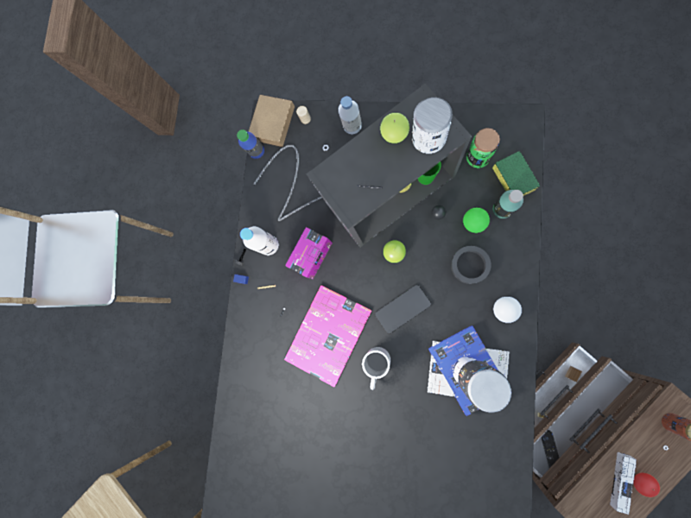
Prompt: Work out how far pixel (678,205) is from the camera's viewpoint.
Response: In camera coordinates, pixel (678,205) has a depth of 6.2ft.

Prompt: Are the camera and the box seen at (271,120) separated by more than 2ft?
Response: yes

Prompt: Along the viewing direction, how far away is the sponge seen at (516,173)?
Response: Along the camera's viewing axis, the sponge seen at (516,173) is 3.5ft out.

